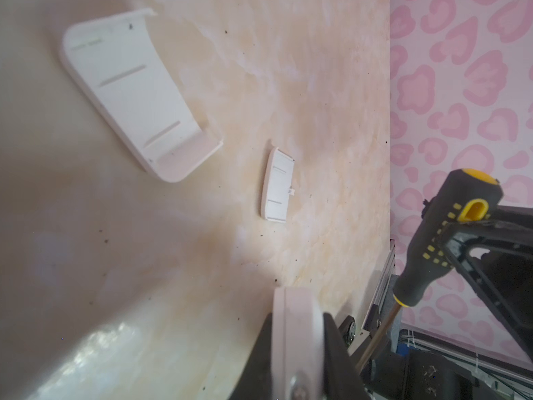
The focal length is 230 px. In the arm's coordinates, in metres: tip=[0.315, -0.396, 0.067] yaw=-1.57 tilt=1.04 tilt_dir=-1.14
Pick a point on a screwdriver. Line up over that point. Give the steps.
Screwdriver: pixel (467, 198)
Going straight down, the gripper lands at: (203, 288)
Error right in the picture ~ 0.075 m
Error up in the picture ~ 0.047 m
Picture right, in the arm's axes = (cos(yaw), sin(yaw)) = (cos(-1.57), sin(-1.57)) = (0.001, -1.000)
Picture up, in the arm's axes = (-sin(yaw), cos(yaw)) = (1.000, 0.001)
Move = error right * picture right + error up * picture up = 0.075 * (0.001, -1.000) + 0.047 * (1.000, 0.001) = (0.047, -0.075) m
New position = tip + move = (0.315, -0.396) + (0.047, -0.075) = (0.362, -0.471) m
Length of the move = sqrt(0.047**2 + (-0.075)**2) = 0.089 m
Already lined up (within 0.02 m)? 0.089 >= 0.02, so no
